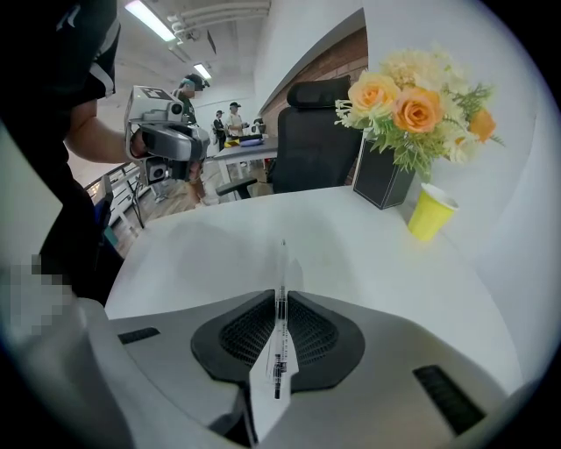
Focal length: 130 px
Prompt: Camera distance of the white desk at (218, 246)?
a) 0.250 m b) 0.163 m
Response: b) 0.163 m

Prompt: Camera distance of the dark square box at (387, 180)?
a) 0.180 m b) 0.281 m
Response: a) 0.180 m

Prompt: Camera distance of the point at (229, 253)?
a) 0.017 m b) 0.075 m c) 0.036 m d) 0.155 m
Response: d) 0.155 m

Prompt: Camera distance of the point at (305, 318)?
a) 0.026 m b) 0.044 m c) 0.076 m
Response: c) 0.076 m

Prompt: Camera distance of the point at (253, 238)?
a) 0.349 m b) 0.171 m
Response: b) 0.171 m

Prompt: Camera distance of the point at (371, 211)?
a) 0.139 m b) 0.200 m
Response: b) 0.200 m

